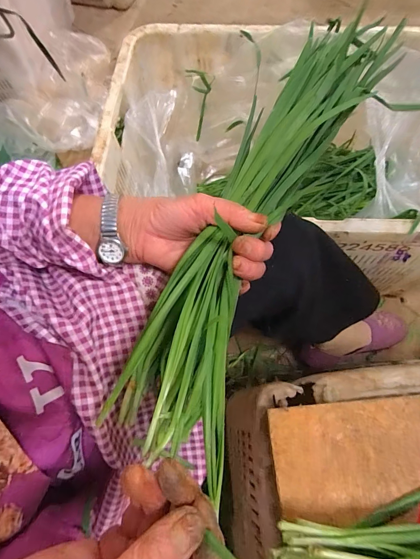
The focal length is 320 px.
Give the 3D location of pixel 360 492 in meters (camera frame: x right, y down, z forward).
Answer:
(0.129, 0.182, 0.283)

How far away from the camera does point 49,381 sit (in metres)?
0.254

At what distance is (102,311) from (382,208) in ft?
1.284

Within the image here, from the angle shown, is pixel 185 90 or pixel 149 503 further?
pixel 185 90

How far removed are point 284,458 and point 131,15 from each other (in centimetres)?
152.7

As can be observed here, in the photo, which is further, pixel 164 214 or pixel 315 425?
pixel 315 425

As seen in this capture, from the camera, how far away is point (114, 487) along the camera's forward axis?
28.8cm

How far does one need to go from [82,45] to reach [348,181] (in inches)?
34.91

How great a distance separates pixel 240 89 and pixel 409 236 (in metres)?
0.443

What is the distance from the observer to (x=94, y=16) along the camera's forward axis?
1198mm

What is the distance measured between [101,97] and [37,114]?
0.222 metres

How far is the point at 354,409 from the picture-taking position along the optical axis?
30.9 centimetres

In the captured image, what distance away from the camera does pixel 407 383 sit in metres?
0.327

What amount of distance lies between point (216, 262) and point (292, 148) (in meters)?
0.115

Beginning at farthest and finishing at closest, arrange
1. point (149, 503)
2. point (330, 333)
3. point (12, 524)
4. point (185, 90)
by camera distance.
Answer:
point (185, 90), point (330, 333), point (12, 524), point (149, 503)

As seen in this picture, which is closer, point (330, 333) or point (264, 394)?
point (264, 394)

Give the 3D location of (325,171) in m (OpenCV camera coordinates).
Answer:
(0.246, -0.232, 0.659)

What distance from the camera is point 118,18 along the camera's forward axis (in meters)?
1.127

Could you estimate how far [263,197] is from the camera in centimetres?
25.8

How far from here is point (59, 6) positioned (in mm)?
1047

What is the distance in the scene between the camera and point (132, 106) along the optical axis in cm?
56.2

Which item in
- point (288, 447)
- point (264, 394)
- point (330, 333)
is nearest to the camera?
point (288, 447)

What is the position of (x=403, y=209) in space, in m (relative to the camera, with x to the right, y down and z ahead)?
(0.262, -0.096, 0.419)
